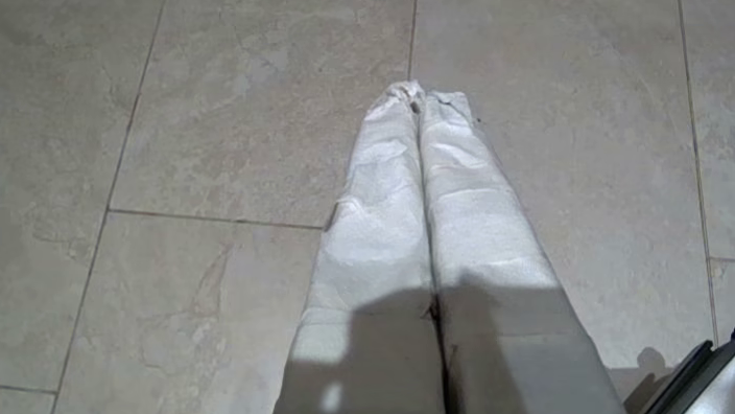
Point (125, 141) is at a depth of 85cm.
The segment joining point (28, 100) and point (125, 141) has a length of 16cm.
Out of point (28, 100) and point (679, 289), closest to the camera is point (679, 289).
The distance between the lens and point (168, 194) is 82cm.
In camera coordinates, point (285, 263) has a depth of 78cm.
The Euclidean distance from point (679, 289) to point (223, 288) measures 50cm.
